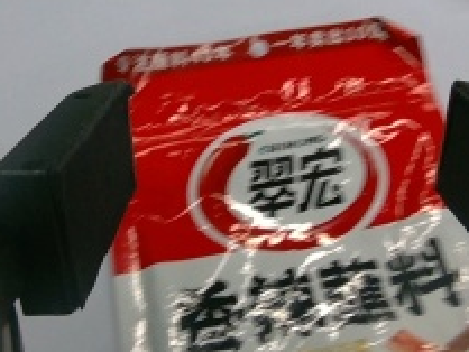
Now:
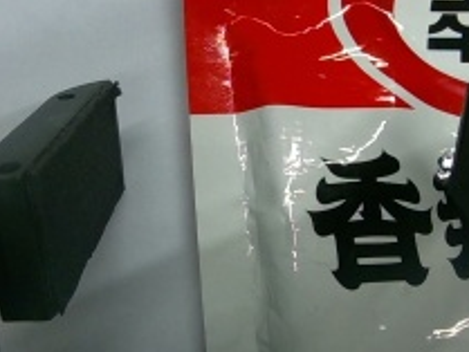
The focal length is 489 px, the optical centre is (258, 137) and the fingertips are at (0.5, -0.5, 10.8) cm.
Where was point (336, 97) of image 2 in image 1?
[193, 252]
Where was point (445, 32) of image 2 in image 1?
[259, 202]
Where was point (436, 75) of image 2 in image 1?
[254, 228]
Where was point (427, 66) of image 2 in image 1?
[249, 224]
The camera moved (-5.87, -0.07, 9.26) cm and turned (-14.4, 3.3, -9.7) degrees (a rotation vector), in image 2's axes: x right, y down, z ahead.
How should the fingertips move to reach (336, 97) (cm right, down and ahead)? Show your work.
In image 1: (193, 252)
Lens distortion: small
With the camera's turn undone = (193, 252) rotated by (14.4, -3.3, 9.7) degrees = (158, 113)
Disparity in x = 158 − 336 = -178 px
Pixels from centre = 158 − 258 = -100 px
Depth = (focal length × move right − pixels from centre × move ahead) ÷ disparity = (489 × (-5.87) − (-100) × 9.26) ÷ (-178) = (-2870.43 − (-926)) ÷ (-178) = -1944.43 ÷ (-178) = 10.9 cm
Right of the camera = (x − centre x) × depth ÷ focal length = (336 − 258) × 10.9 ÷ 489 = 1.7 cm
Down from the camera = (y − centre y) × depth ÷ focal length = (97 − 137) × 10.9 ÷ 489 = -0.9 cm
From the fingertips = (right, down, depth) − fingertips = (1.7, -0.9, 10.9) − (0.5, -0.5, 10.8) = (1.2, -0.4, 0.1) cm
Is that point where the fingertips would close? yes
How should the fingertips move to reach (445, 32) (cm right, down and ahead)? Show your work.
In image 1: (259, 202)
Lens distortion: small
With the camera's turn undone = (259, 202) rotated by (14.4, -3.3, 9.7) degrees = (230, 76)
Disparity in x = 230 − 445 = -215 px
Pixels from centre = 230 − 258 = -28 px
Depth = (focal length × move right − pixels from centre × move ahead) ÷ disparity = (489 × (-5.87) − (-28) × 9.26) ÷ (-215) = (-2870.43 − (-259.28)) ÷ (-215) = -2611.15 ÷ (-215) = 12.1 cm
Right of the camera = (x − centre x) × depth ÷ focal length = (445 − 258) × 12.1 ÷ 489 = 4.6 cm
Down from the camera = (y − centre y) × depth ÷ focal length = (32 − 137) × 12.1 ÷ 489 = -2.6 cm
From the fingertips = (right, down, depth) − fingertips = (4.6, -2.6, 12.1) − (0.5, -0.5, 10.8) = (4.1, -2.1, 1.3) cm
Is that point where the fingertips would close? no
